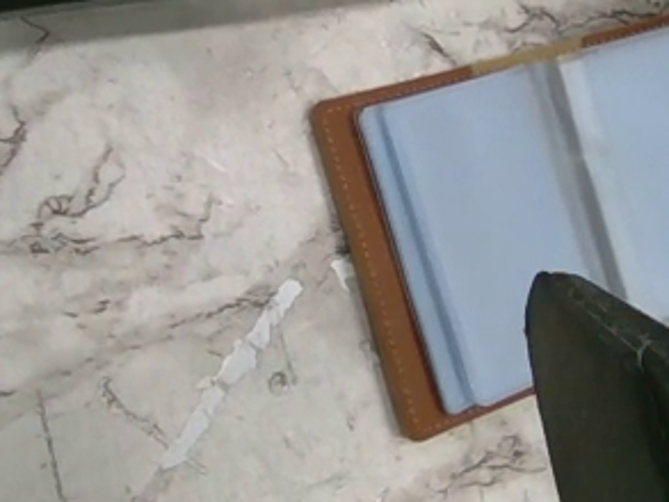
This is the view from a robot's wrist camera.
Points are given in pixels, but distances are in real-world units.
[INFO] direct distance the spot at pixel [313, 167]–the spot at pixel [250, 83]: 3.1 cm
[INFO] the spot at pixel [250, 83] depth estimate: 28.6 cm
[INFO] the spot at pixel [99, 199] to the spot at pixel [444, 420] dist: 11.9 cm
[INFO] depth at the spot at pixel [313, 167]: 29.3 cm
